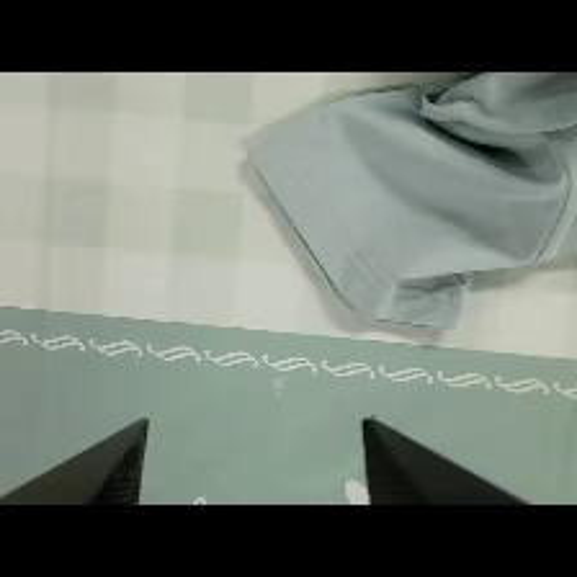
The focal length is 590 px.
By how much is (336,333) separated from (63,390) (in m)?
0.18

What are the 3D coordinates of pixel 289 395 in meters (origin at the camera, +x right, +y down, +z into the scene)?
(0.025, 0.048, 0.377)

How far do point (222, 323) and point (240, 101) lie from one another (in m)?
0.14

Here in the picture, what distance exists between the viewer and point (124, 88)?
0.36 metres

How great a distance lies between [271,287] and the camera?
37.1 centimetres

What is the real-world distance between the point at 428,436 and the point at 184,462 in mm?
158

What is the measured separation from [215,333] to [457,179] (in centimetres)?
17.1

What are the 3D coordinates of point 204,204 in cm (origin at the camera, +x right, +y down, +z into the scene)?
(-2.8, -7.2, 36.6)

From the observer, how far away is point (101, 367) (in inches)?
14.82

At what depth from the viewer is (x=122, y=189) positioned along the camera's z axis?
0.36 metres

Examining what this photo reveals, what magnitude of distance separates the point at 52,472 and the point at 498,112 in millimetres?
300

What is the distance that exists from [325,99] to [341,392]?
0.18 metres

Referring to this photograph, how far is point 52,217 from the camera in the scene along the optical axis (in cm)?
36.7

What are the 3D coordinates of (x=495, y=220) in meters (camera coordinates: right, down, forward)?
(0.142, -0.058, 0.343)

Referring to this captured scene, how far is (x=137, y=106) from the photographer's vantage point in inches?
14.18

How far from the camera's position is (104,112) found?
36.0cm

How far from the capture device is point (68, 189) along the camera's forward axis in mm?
365

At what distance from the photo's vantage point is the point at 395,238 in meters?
0.35
